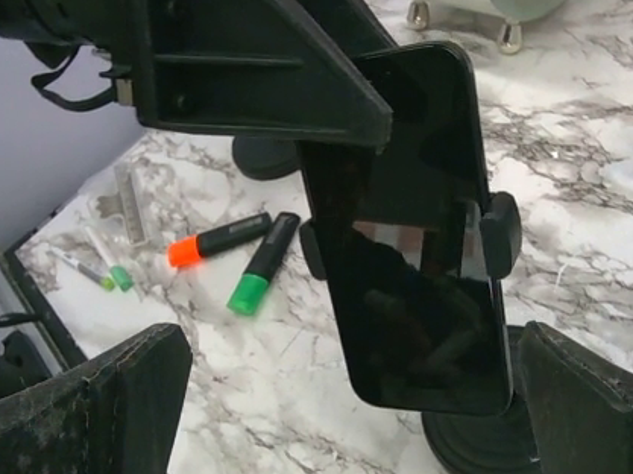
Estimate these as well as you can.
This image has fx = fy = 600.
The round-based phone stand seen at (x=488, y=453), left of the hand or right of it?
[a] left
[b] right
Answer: b
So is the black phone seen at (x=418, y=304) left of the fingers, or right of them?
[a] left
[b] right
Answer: b
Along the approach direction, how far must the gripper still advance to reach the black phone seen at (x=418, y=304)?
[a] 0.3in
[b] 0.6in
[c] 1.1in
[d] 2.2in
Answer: d
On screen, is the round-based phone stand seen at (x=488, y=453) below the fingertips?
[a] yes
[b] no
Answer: a
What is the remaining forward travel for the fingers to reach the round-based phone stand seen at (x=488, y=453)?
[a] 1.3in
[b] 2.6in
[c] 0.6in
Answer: b
